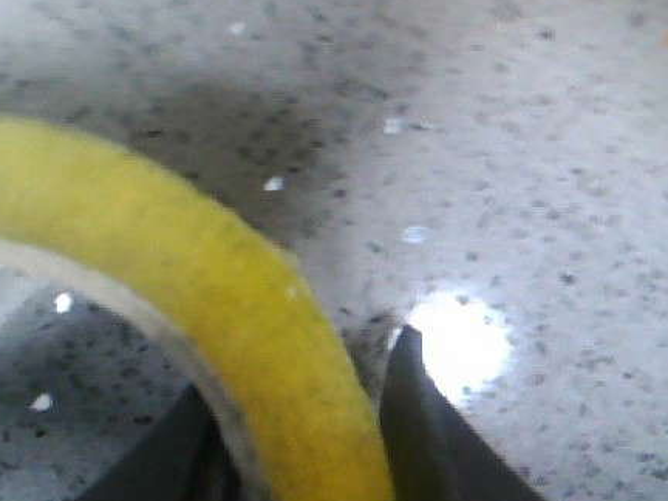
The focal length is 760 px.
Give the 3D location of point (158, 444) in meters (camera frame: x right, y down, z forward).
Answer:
(-0.021, 0.023, 0.091)

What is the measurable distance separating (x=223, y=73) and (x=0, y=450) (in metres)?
0.080

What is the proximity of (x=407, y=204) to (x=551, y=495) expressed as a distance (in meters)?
0.059

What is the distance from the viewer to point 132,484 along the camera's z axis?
0.267 feet

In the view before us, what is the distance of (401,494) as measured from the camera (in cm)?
10.2

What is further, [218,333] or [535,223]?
[535,223]

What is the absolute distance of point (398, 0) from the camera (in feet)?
0.463

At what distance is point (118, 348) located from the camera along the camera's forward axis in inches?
5.43

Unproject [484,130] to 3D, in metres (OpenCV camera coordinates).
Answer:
(0.028, -0.022, 0.141)

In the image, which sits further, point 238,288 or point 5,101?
point 5,101

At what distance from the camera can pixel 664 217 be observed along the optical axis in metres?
0.141

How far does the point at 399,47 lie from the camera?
141 millimetres

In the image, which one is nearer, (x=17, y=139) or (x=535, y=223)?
(x=17, y=139)

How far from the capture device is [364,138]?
5.52 inches

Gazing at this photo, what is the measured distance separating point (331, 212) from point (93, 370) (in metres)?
0.052

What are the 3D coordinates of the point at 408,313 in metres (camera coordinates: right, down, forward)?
(0.014, 0.012, 0.140)

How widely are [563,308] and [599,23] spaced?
0.174ft

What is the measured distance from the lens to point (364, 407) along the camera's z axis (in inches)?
3.79

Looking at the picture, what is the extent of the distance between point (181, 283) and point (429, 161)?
0.214 feet

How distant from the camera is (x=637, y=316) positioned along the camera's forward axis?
0.462 ft
